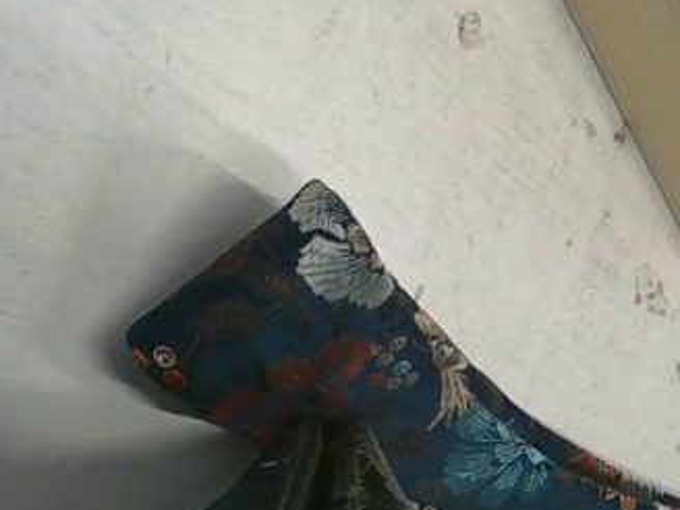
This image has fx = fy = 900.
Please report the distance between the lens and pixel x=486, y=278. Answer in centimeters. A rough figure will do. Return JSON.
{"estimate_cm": 18}

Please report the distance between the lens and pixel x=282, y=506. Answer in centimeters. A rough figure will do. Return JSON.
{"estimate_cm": 10}

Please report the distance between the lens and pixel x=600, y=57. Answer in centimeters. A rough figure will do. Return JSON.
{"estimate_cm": 19}

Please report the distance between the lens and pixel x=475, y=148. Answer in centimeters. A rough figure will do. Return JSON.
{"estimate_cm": 17}

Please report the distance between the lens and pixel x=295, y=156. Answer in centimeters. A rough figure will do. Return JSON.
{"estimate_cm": 14}

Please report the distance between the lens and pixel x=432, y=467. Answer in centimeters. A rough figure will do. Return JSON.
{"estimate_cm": 16}

